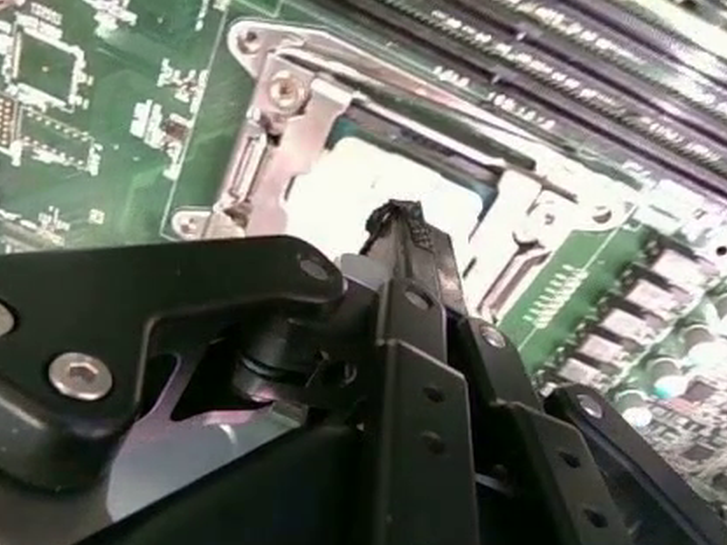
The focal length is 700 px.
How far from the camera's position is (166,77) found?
171mm

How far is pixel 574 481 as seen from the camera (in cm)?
8.9

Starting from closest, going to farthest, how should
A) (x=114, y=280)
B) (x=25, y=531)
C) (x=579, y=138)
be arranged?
1. (x=25, y=531)
2. (x=114, y=280)
3. (x=579, y=138)

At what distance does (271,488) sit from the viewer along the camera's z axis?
0.252 ft

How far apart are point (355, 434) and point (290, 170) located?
0.314ft

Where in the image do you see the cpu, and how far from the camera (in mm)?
(383, 187), 171 mm

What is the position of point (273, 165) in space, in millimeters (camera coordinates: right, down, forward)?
(-22, -27, 173)

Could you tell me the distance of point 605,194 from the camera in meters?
0.170

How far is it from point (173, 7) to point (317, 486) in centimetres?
12.4

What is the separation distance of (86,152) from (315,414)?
0.379 ft

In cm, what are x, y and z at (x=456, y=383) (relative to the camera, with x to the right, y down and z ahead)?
(1.4, 1.6, 10.0)

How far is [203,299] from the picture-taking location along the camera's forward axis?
0.096 meters

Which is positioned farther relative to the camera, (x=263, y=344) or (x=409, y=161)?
(x=409, y=161)

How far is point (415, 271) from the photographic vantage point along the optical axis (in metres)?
0.144

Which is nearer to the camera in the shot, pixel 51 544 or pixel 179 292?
pixel 51 544

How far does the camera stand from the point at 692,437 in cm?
21.3

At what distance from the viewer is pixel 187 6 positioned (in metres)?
0.160

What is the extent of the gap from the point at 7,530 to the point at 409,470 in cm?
4.2
